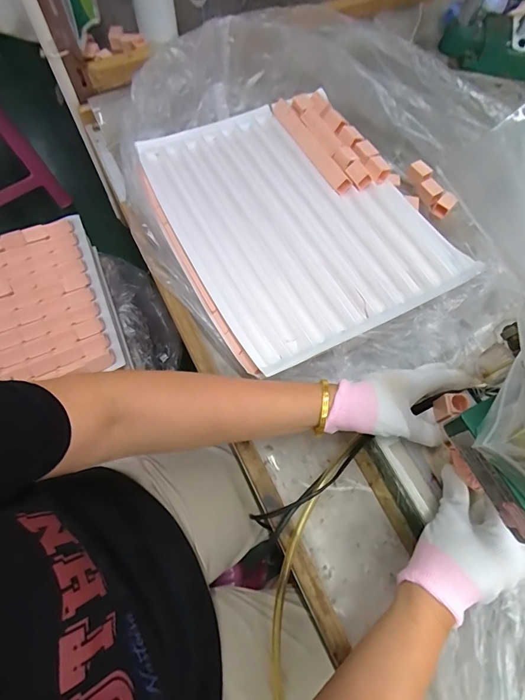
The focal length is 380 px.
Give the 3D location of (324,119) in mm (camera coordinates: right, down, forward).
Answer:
(94, -350, 580)

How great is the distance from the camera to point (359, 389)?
371 millimetres

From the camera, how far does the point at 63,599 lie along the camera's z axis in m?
0.218

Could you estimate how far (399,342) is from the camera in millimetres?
460

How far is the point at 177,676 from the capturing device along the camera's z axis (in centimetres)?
28.6

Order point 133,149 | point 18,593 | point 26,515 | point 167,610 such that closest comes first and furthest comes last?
point 18,593, point 26,515, point 167,610, point 133,149

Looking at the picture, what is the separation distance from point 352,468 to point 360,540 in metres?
0.072

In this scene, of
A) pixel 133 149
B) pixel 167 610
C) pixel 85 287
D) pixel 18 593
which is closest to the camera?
pixel 18 593

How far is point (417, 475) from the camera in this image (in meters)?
0.387

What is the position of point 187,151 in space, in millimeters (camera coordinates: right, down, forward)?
(-108, -288, 554)

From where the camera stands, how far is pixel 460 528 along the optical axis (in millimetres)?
334

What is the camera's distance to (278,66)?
59.4 centimetres

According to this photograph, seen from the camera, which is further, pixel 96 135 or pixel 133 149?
pixel 96 135

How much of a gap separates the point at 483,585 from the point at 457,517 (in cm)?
5.3

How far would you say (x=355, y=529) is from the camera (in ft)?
1.344

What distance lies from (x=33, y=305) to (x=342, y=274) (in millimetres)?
472

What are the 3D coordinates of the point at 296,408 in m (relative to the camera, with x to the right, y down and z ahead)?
(0.032, 0.056, 0.366)

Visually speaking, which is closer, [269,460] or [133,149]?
[269,460]

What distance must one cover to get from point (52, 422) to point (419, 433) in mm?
313

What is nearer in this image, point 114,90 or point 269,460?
point 269,460

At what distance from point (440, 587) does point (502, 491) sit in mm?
121

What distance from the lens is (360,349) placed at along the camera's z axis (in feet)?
1.516

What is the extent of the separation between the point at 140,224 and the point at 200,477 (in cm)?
34.5
